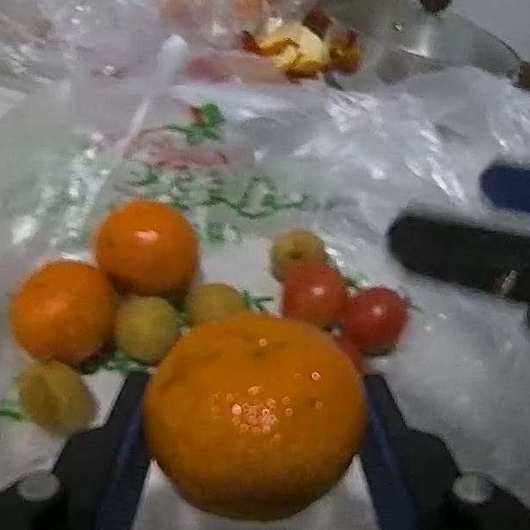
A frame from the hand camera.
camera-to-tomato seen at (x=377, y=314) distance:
0.210 m
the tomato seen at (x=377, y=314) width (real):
0.025 m
